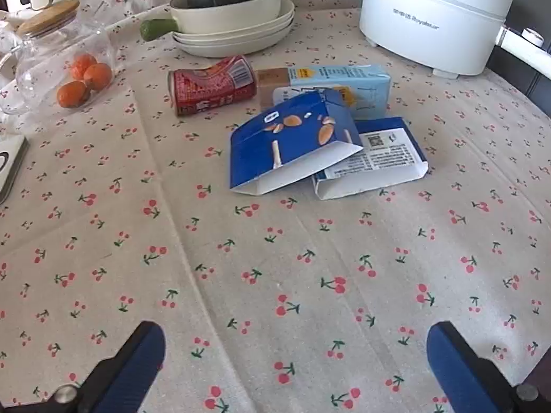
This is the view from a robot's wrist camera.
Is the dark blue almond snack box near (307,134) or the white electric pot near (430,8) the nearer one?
the dark blue almond snack box
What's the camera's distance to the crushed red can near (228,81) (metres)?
roughly 0.279 metres
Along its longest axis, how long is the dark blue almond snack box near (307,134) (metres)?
roughly 0.104 metres
